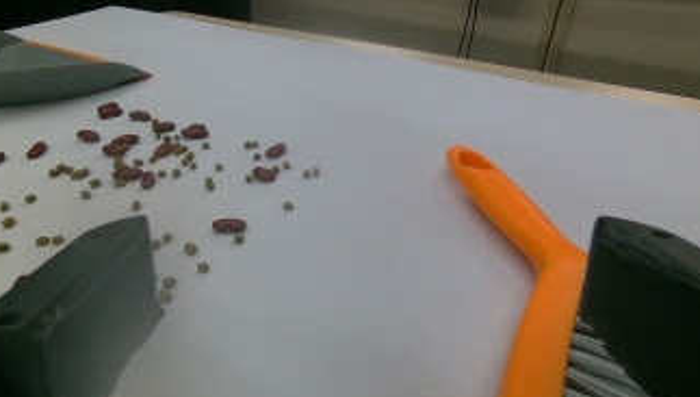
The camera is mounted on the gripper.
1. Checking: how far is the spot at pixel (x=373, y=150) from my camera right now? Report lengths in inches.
~11.8 in
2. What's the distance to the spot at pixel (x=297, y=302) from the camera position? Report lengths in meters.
~0.187 m
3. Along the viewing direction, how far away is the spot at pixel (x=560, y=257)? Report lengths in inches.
~7.7 in
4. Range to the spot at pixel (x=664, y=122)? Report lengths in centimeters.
~35.3 cm
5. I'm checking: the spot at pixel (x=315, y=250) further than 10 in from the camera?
No
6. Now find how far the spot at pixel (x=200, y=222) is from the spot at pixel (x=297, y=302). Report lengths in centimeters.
~7.4 cm
